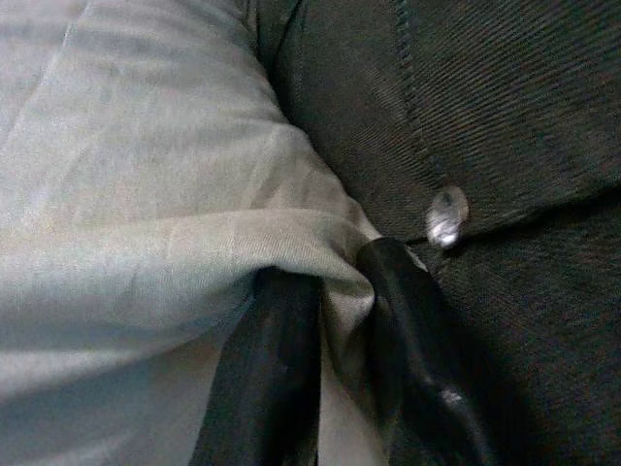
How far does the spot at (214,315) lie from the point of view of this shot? approximately 8 centimeters
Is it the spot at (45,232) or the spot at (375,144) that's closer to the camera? the spot at (45,232)
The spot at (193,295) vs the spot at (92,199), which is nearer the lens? the spot at (193,295)
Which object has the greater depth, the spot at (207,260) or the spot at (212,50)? the spot at (212,50)
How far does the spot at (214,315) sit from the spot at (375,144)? approximately 7 centimeters
